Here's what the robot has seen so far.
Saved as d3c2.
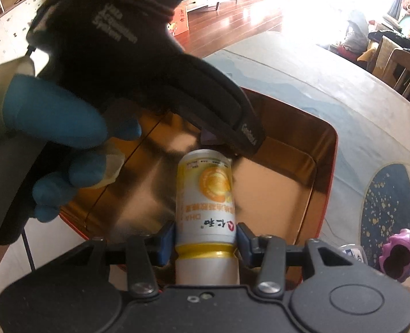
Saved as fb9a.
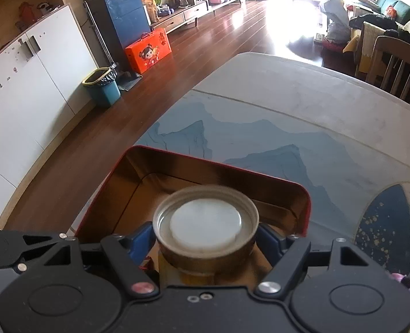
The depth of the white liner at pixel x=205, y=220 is 125mm.
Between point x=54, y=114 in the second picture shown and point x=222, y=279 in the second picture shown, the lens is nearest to point x=222, y=279 in the second picture shown.
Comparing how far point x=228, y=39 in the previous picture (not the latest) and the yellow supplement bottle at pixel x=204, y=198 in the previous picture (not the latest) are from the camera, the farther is point x=228, y=39 in the previous picture (not the latest).
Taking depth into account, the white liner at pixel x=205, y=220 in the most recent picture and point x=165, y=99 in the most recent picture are 1600mm apart.
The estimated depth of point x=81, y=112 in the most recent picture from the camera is 1620mm.
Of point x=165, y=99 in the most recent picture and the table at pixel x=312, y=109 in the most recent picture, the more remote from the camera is point x=165, y=99 in the most recent picture.
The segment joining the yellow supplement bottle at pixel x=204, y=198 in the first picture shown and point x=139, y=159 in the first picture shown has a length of 121mm.
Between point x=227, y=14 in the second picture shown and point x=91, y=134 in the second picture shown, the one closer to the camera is point x=91, y=134 in the second picture shown.
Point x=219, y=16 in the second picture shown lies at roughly 2774mm from the camera.
